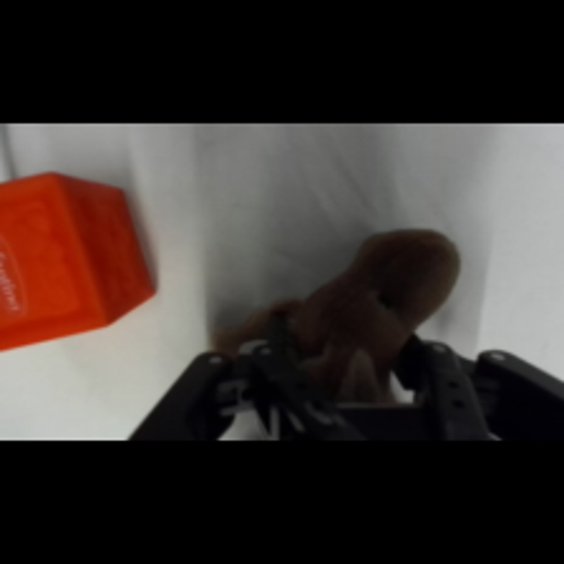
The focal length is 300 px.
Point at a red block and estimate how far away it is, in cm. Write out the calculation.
Pixel: (64, 258)
Edge pixels: (78, 180), (78, 333)
Apparent span = 333 - 180 = 153 px
Actual span ≈ 5.3 cm
Depth = focal length * actual span / apparent span = 300 * 5.3 / 153 = 10.4 cm
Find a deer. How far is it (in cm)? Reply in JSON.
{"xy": [378, 295], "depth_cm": 12.2}
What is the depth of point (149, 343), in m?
0.158
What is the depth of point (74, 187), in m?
0.103
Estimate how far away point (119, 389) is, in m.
0.162
